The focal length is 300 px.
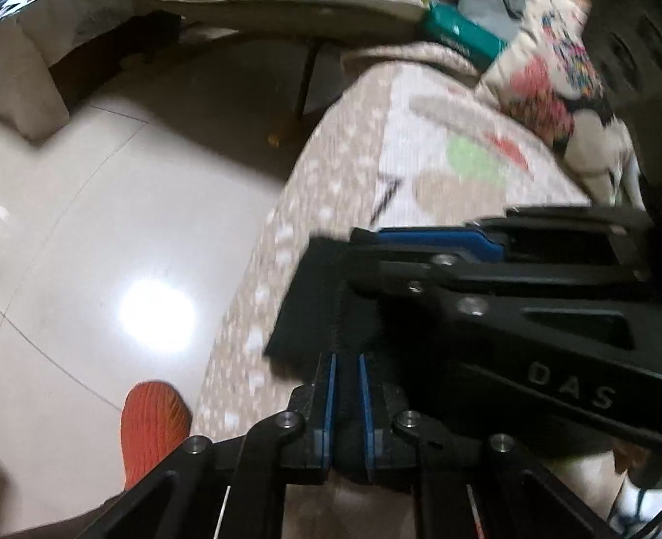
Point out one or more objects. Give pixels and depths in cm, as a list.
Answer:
- bed quilt (427, 139): 29.2 cm
- black pants (311, 305): 17.2 cm

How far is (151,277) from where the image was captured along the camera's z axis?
0.474 meters

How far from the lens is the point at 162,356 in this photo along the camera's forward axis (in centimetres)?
42.7

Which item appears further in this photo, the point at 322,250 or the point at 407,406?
the point at 322,250

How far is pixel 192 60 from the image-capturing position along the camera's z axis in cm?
77.4

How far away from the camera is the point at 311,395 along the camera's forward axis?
9.1cm

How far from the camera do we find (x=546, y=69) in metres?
0.313

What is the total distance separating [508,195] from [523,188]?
5.3cm

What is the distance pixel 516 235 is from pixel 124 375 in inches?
21.28

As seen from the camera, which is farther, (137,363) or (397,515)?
(137,363)

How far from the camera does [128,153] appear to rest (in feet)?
1.830

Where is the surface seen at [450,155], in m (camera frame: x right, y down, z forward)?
(0.127, -0.124, 0.288)

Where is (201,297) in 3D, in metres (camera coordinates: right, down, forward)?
(-0.229, 0.047, 0.494)

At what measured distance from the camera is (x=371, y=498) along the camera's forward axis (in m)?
0.132

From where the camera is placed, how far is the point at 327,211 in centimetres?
23.8

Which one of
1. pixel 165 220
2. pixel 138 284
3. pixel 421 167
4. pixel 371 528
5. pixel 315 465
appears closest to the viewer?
pixel 315 465

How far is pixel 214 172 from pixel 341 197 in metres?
0.481

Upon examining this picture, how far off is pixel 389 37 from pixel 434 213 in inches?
15.16
